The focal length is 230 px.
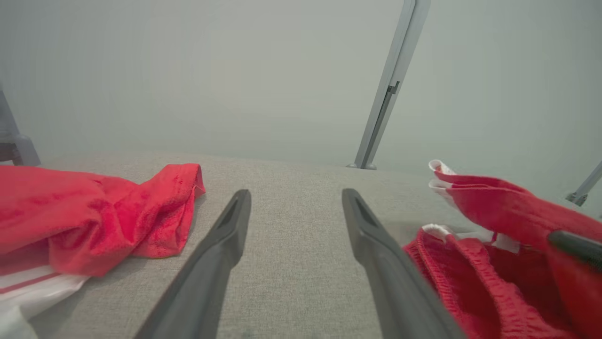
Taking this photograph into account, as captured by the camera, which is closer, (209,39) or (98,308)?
(98,308)

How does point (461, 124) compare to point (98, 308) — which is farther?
point (461, 124)

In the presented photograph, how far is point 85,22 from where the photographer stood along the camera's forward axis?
48.0 centimetres

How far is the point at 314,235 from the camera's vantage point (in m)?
0.250

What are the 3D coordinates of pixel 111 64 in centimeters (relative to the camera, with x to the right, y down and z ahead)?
(-45.6, -27.9, 53.1)

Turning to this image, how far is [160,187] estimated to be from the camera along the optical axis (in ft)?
0.713

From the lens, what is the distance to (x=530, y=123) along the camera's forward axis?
750 millimetres

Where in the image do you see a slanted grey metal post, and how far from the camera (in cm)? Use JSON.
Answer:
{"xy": [387, 90], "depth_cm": 65.8}

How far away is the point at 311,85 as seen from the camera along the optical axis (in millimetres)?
615

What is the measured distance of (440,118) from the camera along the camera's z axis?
0.717m

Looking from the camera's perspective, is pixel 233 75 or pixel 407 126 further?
pixel 407 126

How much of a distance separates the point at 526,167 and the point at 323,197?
98.3 centimetres

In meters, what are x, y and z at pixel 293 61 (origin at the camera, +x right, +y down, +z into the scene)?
(-0.021, -0.300, 0.580)

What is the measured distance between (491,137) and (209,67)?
35.65 inches

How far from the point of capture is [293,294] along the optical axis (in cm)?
19.0

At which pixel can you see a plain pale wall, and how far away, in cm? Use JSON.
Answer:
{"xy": [187, 70], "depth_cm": 56.1}

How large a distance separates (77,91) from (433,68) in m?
0.938

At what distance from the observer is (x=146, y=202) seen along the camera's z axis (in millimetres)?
201

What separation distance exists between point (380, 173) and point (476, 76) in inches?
20.29
